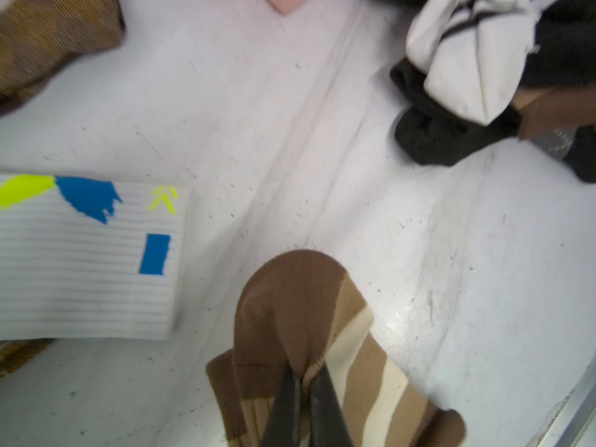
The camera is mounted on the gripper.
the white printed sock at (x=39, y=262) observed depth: 0.134 metres
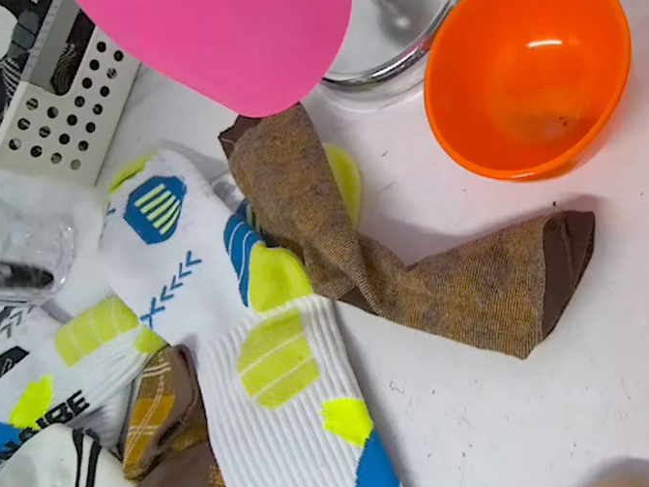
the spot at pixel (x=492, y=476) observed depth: 0.332 metres
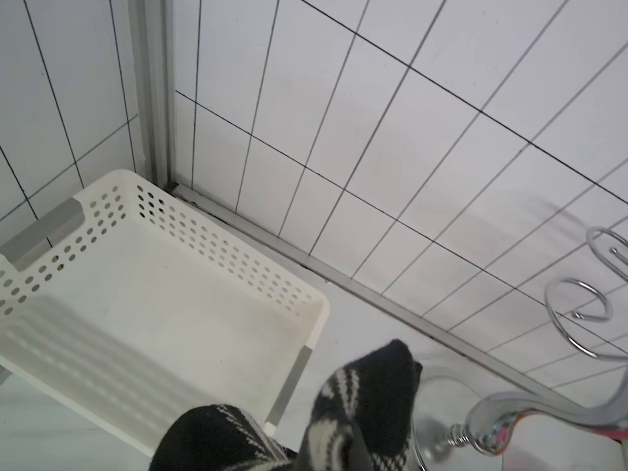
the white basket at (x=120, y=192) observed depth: 0.422 metres
